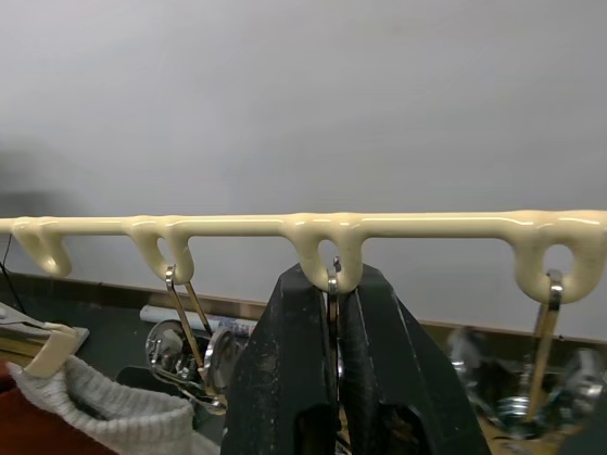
Q: How much distance separates the camera from the spot at pixel column 602, row 269? A rough figure will do.
A: 8 cm.
Q: Checking: how far is the metal clip @ column 332, row 286 from my camera right now? A rough figure will do.
A: 8 cm.
Q: Work out whether the spot at pixel column 306, row 252 or the spot at pixel column 68, row 346 is the more distant one.
A: The spot at pixel column 68, row 346.
